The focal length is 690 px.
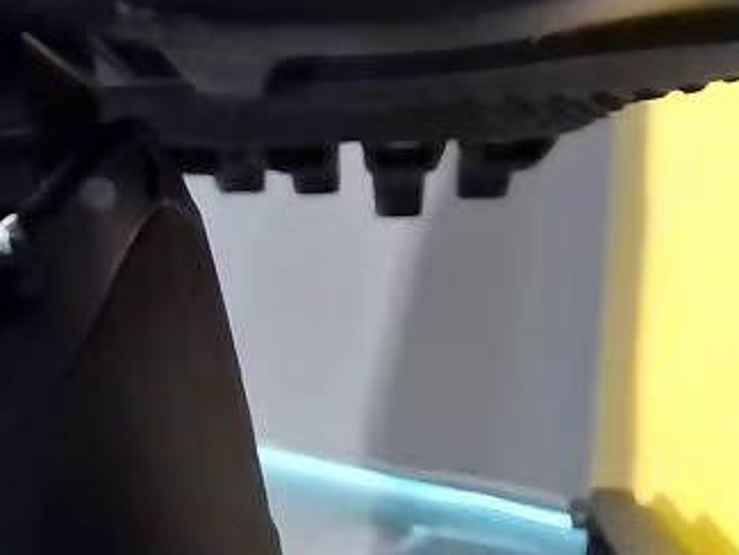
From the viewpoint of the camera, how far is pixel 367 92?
6.9 cm

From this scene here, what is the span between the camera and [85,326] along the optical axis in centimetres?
5.7

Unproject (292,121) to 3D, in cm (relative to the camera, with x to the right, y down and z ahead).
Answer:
(-0.9, -1.7, 7.5)

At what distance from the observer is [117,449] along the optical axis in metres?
0.06

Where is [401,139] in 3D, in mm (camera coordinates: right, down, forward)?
(4, -16, 82)

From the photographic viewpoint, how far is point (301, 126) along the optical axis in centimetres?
7.6

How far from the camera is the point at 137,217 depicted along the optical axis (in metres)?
0.06

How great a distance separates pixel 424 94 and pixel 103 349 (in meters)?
0.04

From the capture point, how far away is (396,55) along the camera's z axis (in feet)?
0.20

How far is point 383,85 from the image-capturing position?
68 mm

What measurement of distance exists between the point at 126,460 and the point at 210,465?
0.043 feet

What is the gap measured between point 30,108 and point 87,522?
0.04 metres

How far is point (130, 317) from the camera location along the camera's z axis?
6.3 cm

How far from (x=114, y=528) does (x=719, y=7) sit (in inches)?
2.79

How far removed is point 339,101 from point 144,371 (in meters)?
0.03

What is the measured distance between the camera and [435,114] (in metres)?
0.08

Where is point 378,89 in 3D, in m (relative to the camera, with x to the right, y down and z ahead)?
(0.001, -0.019, 0.069)
